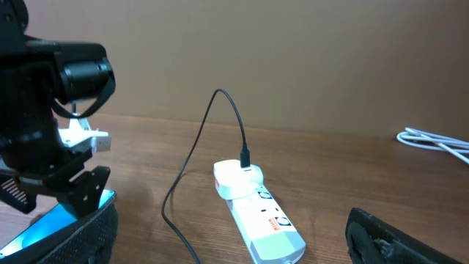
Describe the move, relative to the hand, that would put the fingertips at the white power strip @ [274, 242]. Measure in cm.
4.9cm right; 16.4cm down; 12.9cm forward
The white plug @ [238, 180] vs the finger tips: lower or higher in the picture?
higher
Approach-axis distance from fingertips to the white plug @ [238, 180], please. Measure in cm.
approximately 20.7cm
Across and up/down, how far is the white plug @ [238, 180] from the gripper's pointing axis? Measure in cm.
0.8cm right; 13.3cm down
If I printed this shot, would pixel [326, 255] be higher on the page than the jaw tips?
no
